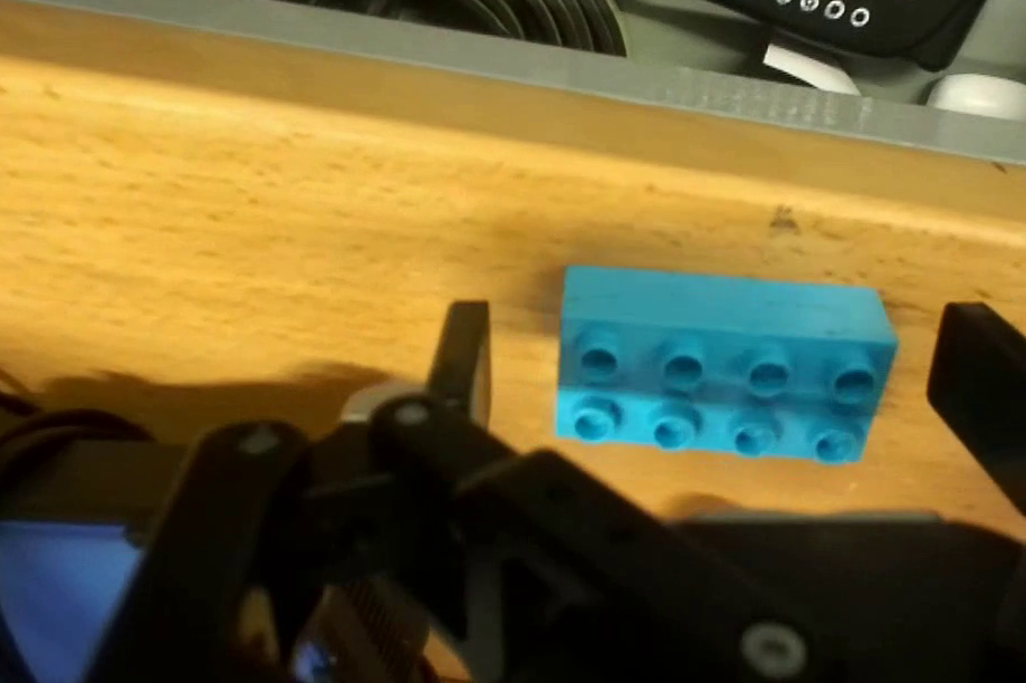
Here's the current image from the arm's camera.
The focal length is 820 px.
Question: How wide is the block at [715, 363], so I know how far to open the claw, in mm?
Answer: 37 mm

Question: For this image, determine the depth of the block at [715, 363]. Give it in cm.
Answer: 16.5 cm

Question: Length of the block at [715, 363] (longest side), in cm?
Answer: 6.6 cm

